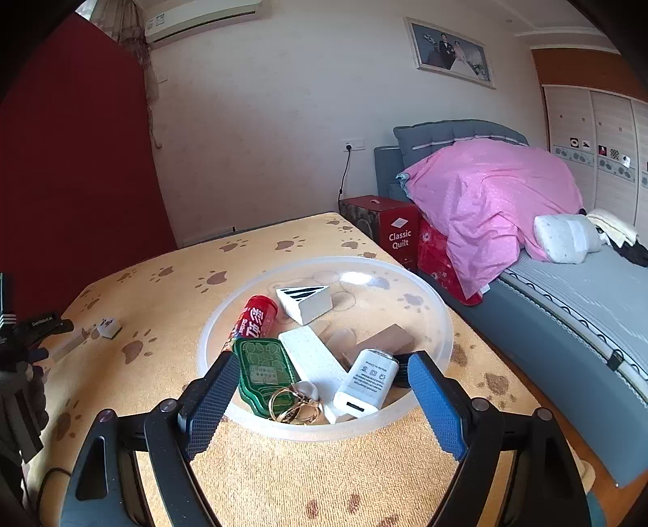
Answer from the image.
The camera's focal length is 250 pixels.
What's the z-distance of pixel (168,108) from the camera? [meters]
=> Roughly 1.114 meters
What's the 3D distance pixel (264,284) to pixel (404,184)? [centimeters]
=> Roughly 147.4 centimeters
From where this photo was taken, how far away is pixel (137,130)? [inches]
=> Roughly 36.5 inches
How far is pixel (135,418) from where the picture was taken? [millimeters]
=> Roughly 58 millimeters
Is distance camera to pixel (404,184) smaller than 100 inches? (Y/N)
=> Y
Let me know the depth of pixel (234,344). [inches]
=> Roughly 7.1 inches
